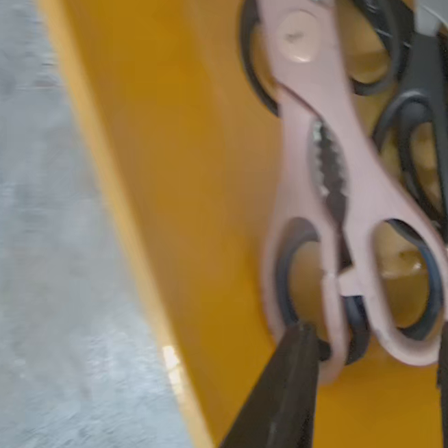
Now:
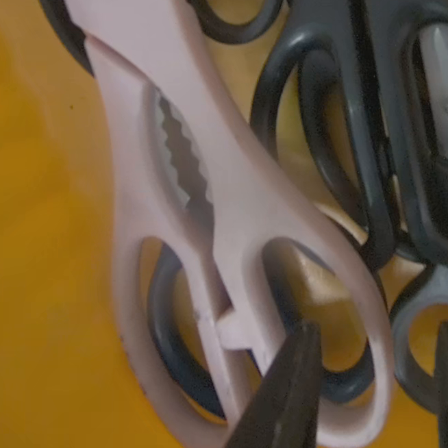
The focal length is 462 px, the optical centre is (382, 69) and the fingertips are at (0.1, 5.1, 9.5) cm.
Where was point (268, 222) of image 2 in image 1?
[386, 209]
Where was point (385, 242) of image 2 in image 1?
out of view
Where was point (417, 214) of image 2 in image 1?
out of view
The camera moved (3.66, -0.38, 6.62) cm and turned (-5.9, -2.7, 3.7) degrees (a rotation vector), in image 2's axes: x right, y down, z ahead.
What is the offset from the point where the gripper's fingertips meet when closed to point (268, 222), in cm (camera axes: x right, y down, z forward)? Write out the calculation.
Match in image 1: (386, 209)
Lens distortion: small
Corrected for the turn = (386, 209) rotated by (5.9, 2.7, -3.7) degrees = (415, 157)
Shift in x = 415 - 268 = 147 px
Pixels from centre = 415 - 382 = 33 px
Depth = (focal length * move right - pixels from centre * move ahead) / shift = (462 * 3.66 - 33 * 6.62) / 147 = (1690.92 - 218.46) / 147 = 1472.46 / 147 = 10.0 cm
Right of the camera: about -2.5 cm
Down from the camera: about 3.1 cm
Offset = (right, down, depth) - fingertips = (-2.5, 3.1, 10.0) - (0.1, 5.1, 9.5) = (-2.6, -2.0, 0.5) cm
Would closing now pinch that exact spot? maybe
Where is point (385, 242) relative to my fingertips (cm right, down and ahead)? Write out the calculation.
Match in image 1: out of view, so can't triangulate
Depth by eye: about 10.8 cm
Right of the camera: about 0.1 cm
Down from the camera: about 3.8 cm
Offset = (right, down, depth) - fingertips = (0.1, 3.8, 10.8) - (0.1, 5.1, 9.5) = (0.0, -1.3, 1.3) cm
Would closing now pinch that exact spot? no
